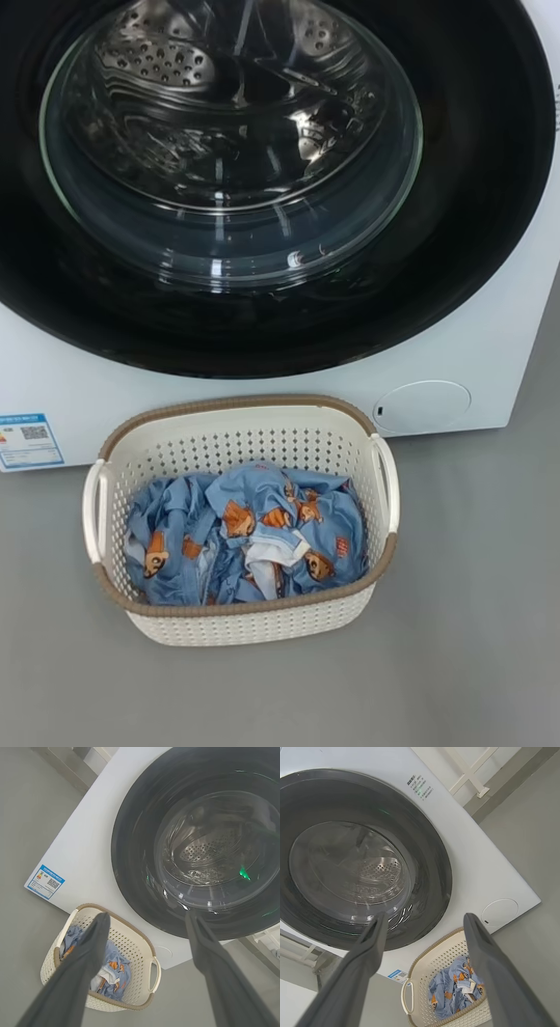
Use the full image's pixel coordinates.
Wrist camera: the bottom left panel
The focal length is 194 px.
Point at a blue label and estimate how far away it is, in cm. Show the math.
Location: (44, 881)
Endpoints: (34, 875), (55, 891)
Span in pixels = √((55 − 34)² + (891 − 875)²) = 26 px
True span ≈ 6.6 cm
Distance = focal length × true span ÷ span in pixels = 194 × 6.6 ÷ 26 = 49.2 cm
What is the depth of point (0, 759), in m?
0.749
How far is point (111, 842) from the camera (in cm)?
42.8
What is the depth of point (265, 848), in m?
0.442
